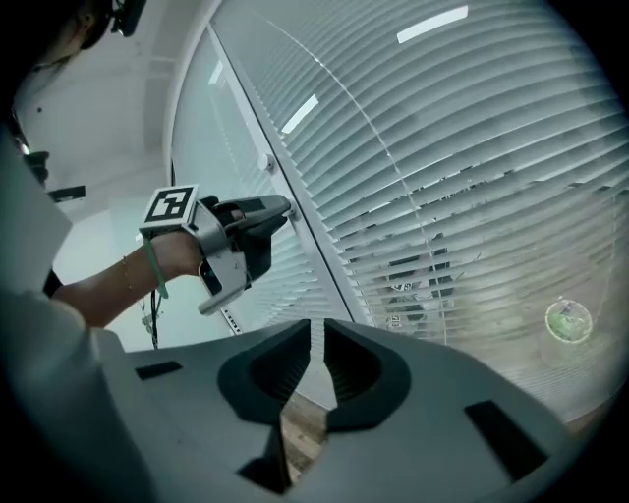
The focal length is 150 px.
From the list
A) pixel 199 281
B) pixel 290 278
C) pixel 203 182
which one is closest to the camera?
pixel 290 278

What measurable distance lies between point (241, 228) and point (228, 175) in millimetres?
383

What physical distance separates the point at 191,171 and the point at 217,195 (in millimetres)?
440

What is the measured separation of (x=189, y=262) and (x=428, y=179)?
0.298m

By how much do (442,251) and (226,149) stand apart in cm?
60.9

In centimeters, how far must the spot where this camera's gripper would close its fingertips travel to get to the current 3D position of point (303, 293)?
29.2

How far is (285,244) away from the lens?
14.27 inches

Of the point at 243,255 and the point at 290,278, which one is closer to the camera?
the point at 243,255

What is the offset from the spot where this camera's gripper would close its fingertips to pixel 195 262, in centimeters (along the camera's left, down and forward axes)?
(13.1, -3.7, 3.6)

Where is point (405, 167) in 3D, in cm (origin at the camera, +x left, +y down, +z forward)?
(-11.3, -10.3, 15.6)

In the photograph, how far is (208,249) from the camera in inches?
5.64

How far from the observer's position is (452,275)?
15.7 centimetres

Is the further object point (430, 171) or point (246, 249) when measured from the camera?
point (246, 249)

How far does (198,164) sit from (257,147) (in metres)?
0.605

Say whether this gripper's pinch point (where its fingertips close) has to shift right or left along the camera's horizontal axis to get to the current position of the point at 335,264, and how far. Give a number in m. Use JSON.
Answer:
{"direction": "right", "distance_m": 0.045}

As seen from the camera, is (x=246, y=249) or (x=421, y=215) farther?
(x=246, y=249)

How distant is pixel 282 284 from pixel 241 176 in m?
0.347

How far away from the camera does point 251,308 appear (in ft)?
2.317

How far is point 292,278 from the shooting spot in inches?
15.60

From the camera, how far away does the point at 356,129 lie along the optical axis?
0.172 meters

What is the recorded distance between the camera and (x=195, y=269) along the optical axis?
0.473ft

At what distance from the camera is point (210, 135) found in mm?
427

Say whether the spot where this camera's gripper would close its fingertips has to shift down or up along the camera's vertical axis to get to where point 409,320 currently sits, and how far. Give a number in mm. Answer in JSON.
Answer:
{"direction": "down", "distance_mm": 73}

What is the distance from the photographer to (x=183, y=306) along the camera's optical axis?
1432mm

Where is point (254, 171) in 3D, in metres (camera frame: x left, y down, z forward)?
(0.159, -0.202, 0.344)

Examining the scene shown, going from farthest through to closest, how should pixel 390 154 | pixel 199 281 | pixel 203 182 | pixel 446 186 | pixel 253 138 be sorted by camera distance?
1. pixel 199 281
2. pixel 203 182
3. pixel 253 138
4. pixel 390 154
5. pixel 446 186

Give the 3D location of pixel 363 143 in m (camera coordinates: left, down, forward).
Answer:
(-0.066, -0.146, 0.175)
